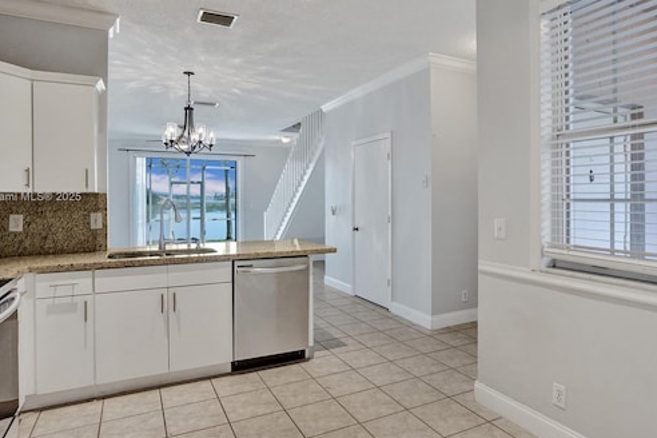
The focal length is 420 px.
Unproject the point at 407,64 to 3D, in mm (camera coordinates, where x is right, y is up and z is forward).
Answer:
(840, 1631, 4380)

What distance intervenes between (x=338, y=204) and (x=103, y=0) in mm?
3746

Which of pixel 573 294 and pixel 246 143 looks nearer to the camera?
pixel 573 294

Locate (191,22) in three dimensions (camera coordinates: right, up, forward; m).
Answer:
(-1.09, 1.57, 3.33)

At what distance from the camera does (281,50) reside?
13.0 feet

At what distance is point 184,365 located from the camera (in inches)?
124

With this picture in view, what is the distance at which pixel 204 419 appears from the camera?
105 inches

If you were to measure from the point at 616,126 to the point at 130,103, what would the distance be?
239 inches

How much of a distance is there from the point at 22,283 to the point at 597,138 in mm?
3310

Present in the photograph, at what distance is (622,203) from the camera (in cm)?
199

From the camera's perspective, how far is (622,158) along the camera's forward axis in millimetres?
2024

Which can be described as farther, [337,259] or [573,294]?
[337,259]

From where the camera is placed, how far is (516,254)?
2.47m

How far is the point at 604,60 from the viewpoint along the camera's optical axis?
2014mm

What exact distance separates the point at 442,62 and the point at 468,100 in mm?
513

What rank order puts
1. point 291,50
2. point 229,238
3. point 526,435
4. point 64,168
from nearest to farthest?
1. point 526,435
2. point 64,168
3. point 291,50
4. point 229,238

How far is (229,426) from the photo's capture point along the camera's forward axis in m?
2.58

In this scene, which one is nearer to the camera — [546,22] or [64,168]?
[546,22]

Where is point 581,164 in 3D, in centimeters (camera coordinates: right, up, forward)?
(131, 28, 216)

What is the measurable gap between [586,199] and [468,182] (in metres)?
2.33

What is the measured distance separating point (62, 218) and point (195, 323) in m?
1.30

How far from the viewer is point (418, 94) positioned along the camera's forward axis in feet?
14.3

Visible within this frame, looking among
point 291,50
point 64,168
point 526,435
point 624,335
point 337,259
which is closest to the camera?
point 624,335
